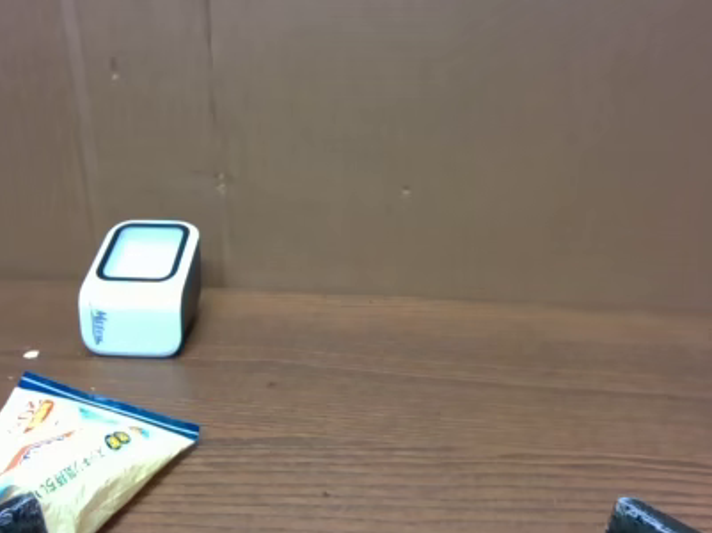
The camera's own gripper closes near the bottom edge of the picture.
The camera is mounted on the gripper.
Operator: teleop check: sideways distance from claw to the scanner at 141,290?
(1) 16 cm right
(2) 16 cm left
Robot: 2
Operator: what sideways move puts the gripper in line with the snack bag at 43,471?
(1) 14 cm right
(2) 14 cm left
Robot: 2
Operator: what's the forward distance to the snack bag at 43,471 from the fingertips along the tool axis
(1) 16 cm
(2) 25 cm
Robot: 1
Operator: how far do I still have to push forward to be even with the scanner at 141,290
(1) 128 cm
(2) 70 cm
(3) 39 cm
Robot: 3
